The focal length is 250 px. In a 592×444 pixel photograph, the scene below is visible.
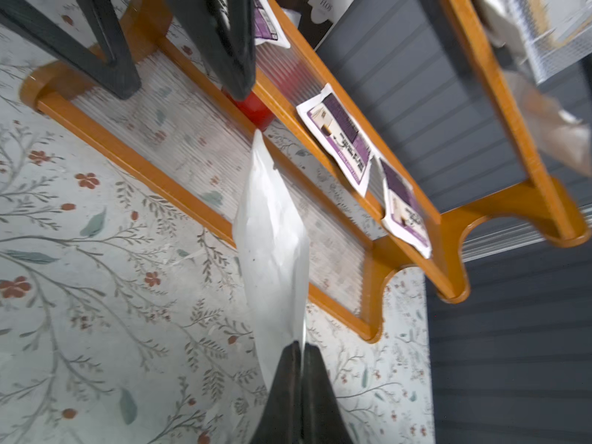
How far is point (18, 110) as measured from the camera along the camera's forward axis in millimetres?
224

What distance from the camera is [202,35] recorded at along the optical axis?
0.080m

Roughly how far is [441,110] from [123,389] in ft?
2.188

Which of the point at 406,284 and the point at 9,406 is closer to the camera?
the point at 9,406

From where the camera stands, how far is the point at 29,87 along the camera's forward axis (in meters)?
0.209

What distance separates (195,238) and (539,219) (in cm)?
43.2

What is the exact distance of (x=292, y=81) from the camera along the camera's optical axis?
9.40 inches

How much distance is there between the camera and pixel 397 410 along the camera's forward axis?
412 mm

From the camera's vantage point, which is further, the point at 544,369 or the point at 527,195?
the point at 544,369

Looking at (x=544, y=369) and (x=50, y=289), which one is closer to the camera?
(x=50, y=289)

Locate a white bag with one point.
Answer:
[271, 249]

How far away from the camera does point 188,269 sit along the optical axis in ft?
0.888

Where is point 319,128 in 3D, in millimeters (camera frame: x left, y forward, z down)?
(-21, 224, -79)

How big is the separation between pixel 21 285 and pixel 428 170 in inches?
28.34

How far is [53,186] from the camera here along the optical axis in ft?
0.724

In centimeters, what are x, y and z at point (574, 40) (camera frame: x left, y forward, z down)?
(-38.3, 32.4, -23.2)

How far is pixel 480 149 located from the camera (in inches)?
21.83

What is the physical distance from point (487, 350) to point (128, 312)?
70.6cm
